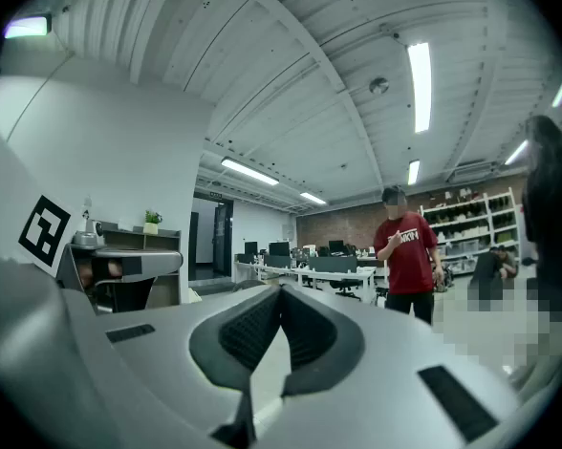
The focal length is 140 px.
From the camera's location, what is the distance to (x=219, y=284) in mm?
3488

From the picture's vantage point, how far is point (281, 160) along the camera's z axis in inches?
105.12

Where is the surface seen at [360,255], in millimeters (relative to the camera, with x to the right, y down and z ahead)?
(2409, 960, 4015)

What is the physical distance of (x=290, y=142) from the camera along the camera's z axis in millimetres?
2143

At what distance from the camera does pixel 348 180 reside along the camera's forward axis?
335.9 centimetres

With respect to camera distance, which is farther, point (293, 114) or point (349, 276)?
point (349, 276)

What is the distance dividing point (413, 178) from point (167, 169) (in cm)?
396.8

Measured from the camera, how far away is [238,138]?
202.3 centimetres

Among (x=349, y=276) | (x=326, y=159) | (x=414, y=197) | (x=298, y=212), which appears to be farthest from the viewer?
(x=298, y=212)

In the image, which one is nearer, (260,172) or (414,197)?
(260,172)

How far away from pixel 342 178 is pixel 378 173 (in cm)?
87.1

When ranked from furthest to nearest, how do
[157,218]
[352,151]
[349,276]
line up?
[352,151], [349,276], [157,218]

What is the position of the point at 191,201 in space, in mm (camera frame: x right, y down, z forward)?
(-793, -201, 1149)

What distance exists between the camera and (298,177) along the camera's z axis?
331.5 centimetres

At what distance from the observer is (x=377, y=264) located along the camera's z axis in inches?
148.03

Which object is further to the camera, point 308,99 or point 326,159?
point 326,159

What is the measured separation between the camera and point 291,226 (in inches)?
209.81

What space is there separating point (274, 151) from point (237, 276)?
333.8 cm

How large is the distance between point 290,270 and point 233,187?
8.765 feet

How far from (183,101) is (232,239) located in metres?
3.432

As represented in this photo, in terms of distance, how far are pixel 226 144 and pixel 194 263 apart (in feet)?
10.058

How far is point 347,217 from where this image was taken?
4578mm

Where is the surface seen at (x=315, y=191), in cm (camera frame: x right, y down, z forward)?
(104.3, -97.9, 415.8)
